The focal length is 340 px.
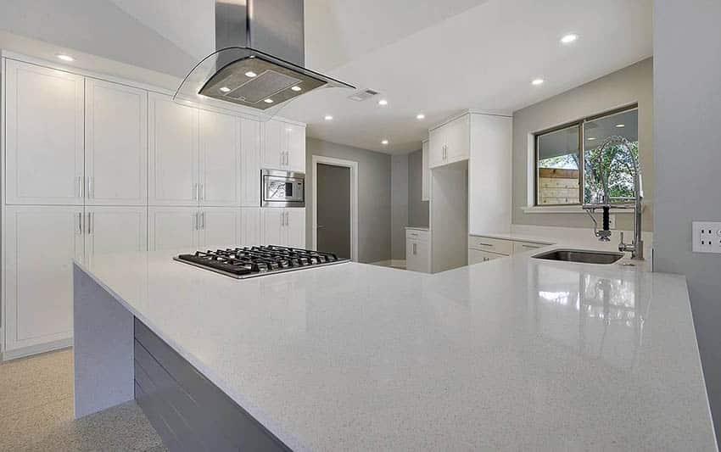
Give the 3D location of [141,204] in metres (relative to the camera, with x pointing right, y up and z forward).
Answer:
(-2.03, 0.20, 3.12)

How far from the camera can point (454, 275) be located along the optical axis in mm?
1289

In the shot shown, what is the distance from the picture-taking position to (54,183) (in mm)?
2688

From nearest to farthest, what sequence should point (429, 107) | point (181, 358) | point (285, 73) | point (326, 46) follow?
point (181, 358) → point (285, 73) → point (326, 46) → point (429, 107)

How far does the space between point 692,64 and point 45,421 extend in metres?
3.40

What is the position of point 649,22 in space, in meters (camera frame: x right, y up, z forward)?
(1.88, 1.32, 2.19)

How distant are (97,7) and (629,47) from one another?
411 centimetres

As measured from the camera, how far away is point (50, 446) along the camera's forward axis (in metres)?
1.62

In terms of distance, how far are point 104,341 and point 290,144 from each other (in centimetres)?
310

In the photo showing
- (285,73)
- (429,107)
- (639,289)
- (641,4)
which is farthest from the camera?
(429,107)

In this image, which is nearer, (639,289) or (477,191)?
(639,289)

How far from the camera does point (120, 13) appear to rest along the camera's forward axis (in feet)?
9.07

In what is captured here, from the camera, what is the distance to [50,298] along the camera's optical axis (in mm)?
2711

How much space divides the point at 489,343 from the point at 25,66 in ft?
12.1

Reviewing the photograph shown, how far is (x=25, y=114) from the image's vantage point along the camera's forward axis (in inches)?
101

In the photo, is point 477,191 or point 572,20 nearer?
point 572,20

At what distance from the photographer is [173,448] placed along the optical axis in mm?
1410

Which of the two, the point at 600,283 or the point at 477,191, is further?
the point at 477,191

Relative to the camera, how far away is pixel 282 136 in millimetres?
4301

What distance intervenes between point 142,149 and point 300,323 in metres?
3.17

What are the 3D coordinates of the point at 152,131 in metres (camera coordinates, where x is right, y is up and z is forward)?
(-1.96, 0.89, 3.18)

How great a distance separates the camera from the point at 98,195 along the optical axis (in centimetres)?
289

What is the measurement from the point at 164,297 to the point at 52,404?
5.81 feet
